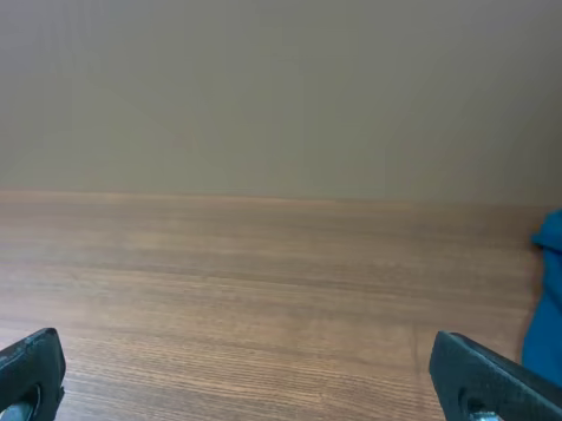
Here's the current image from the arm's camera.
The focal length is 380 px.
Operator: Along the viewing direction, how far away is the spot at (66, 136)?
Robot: About 63.6 centimeters.
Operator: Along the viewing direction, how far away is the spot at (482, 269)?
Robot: About 45.0 centimeters.
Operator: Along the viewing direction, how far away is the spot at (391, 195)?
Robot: About 61.7 centimeters.
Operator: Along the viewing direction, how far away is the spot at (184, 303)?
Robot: About 39.8 centimeters.
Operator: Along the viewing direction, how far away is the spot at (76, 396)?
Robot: About 29.5 centimeters.
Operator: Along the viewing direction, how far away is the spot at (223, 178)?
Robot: About 63.8 centimeters.
